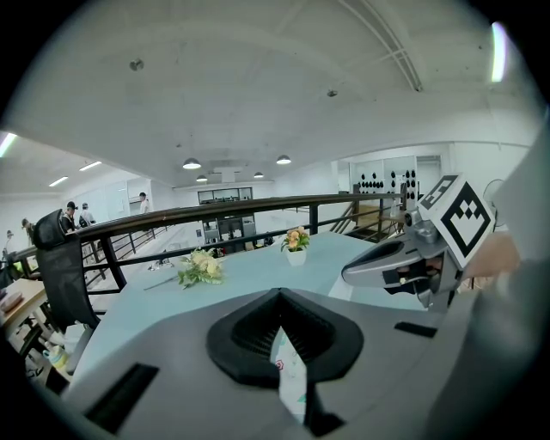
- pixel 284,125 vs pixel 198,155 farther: Pixel 198,155.
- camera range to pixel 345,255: 54 cm.
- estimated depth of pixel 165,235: 356 cm.
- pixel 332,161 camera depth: 426 cm.
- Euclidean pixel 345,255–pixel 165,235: 509 cm.
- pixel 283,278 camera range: 42 cm.
